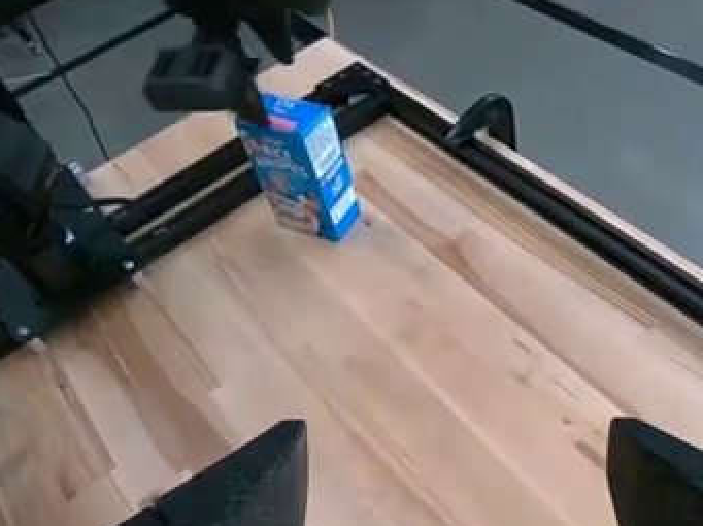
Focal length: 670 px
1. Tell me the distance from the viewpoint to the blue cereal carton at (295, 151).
54.5 cm
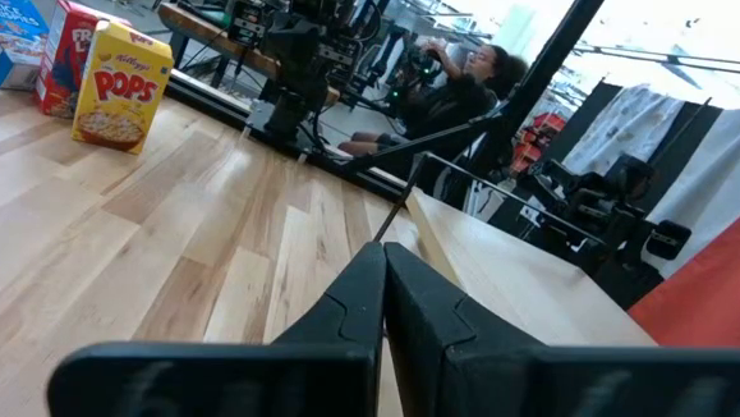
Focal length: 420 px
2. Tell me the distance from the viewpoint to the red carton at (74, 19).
43.2 cm
